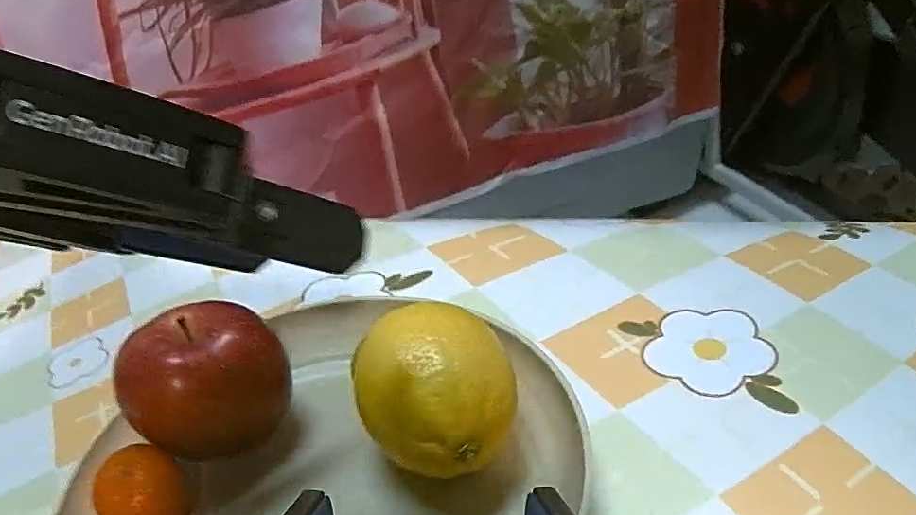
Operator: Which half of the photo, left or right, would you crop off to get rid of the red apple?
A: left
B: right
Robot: A
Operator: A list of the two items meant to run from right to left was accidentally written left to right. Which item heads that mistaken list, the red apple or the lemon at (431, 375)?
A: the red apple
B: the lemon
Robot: A
